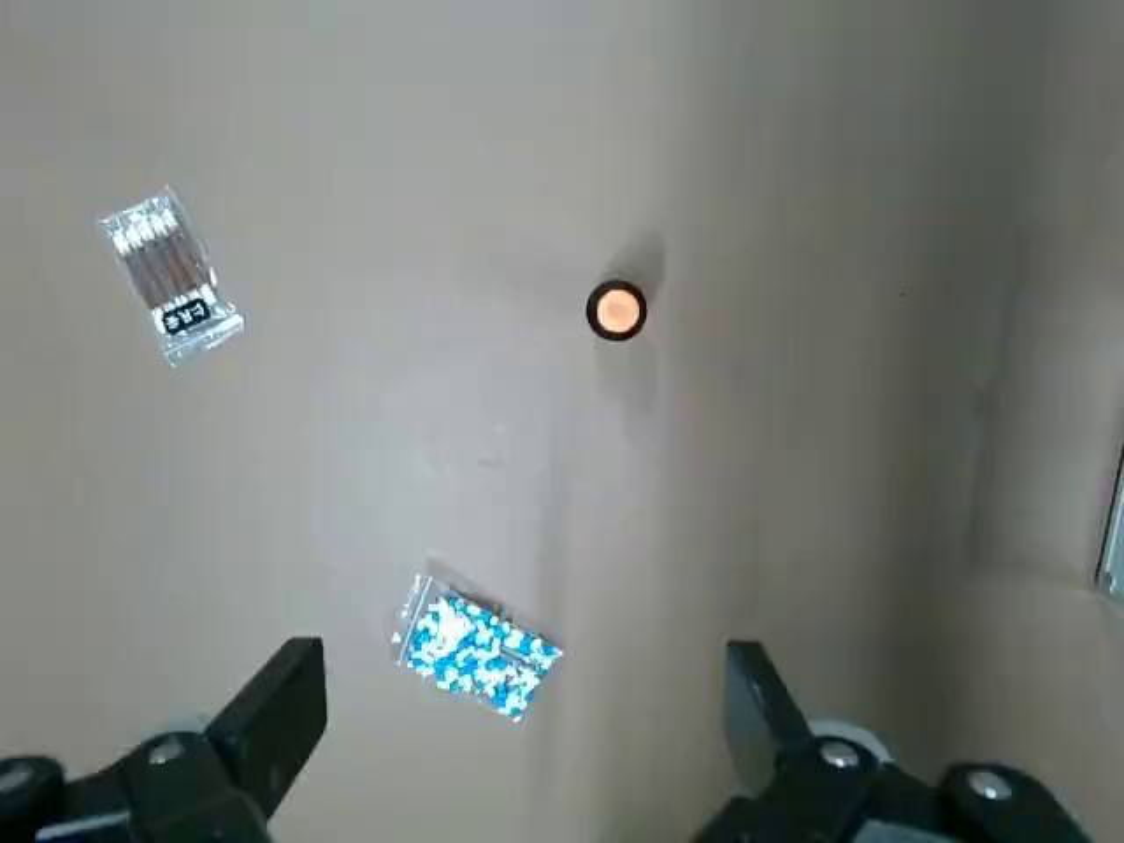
The blue blister pack near (476,645) lies at roughly 613 mm from the camera.
The brown bottle near (615,311) lies at roughly 474 mm from the camera.
The blue blister pack near (476,645) measures 100 mm across.
Straight-line distance, the brown bottle near (615,311) to the blue blister pack near (476,645): 330 mm.
